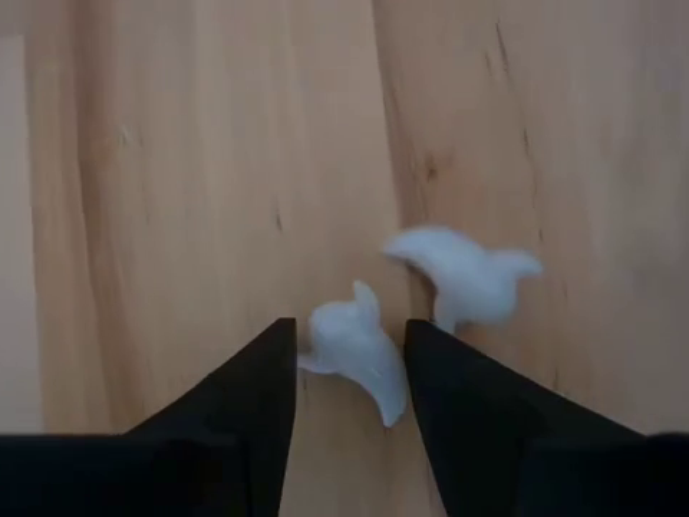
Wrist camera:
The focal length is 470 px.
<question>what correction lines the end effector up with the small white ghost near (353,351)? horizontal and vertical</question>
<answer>Go 0.2 centimetres to the left and 0.0 centimetres down.</answer>
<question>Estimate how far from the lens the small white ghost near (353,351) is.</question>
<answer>Close to 10.7 centimetres.</answer>
